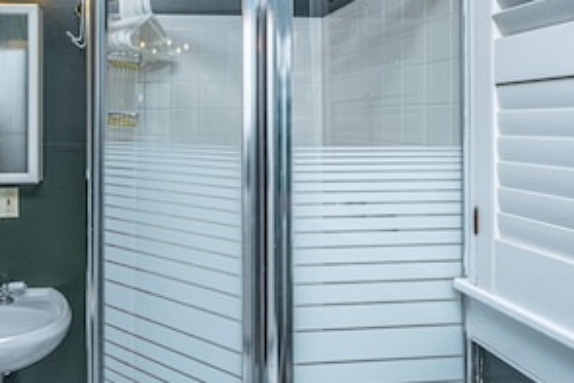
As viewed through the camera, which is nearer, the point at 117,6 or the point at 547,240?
the point at 547,240

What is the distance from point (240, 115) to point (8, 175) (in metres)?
1.14

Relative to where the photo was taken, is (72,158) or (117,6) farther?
(72,158)

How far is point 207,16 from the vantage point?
4.54ft

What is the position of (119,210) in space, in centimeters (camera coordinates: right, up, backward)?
(-49, -6, -158)

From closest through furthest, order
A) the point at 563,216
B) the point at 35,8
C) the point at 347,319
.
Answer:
1. the point at 563,216
2. the point at 347,319
3. the point at 35,8

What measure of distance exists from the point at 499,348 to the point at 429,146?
0.47 metres

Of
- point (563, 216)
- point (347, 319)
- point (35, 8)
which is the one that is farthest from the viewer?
point (35, 8)

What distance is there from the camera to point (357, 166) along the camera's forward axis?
1386 millimetres

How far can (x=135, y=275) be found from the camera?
157cm

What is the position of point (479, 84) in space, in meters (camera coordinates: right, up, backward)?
(0.42, 0.25, -1.35)

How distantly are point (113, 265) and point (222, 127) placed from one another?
563mm

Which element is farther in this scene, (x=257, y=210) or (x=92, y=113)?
(x=92, y=113)

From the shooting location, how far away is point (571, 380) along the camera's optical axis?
1168mm

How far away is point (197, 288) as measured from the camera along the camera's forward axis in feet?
4.77

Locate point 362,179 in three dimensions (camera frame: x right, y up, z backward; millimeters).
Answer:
(168, 34, -1389)

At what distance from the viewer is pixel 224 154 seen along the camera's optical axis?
1.37m

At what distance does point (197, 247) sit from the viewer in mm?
1445

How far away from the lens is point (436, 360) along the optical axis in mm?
1498

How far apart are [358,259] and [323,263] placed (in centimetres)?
9

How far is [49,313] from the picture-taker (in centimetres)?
192

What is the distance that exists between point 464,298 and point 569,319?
1.12 ft

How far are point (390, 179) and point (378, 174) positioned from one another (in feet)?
0.10
